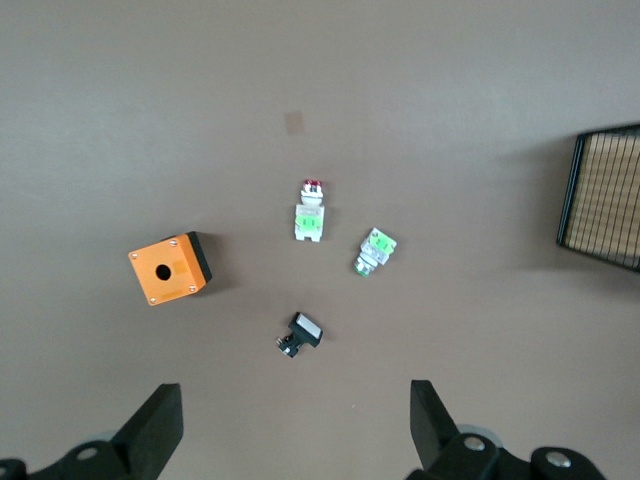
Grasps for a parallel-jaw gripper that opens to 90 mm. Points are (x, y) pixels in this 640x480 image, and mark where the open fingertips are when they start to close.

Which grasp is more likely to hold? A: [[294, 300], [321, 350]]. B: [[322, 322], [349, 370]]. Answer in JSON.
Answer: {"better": "A", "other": "slips"}

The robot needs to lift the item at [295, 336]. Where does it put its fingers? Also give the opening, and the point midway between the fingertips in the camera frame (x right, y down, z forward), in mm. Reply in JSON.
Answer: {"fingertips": [[283, 312], [324, 346]], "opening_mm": 80, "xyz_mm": [-28, 125, 569]}

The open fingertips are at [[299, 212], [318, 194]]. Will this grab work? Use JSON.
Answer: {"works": false, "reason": "too_narrow"}

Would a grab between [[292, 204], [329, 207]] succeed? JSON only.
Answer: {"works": true}

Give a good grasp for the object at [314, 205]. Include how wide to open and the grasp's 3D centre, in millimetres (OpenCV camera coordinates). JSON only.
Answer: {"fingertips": [[290, 208], [331, 211]], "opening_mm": 56, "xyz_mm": [-17, -48, 537]}

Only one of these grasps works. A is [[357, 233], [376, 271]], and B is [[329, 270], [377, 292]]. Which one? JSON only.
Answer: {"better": "A", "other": "misses"}

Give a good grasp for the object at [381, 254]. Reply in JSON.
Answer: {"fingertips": [[354, 241], [389, 262]]}

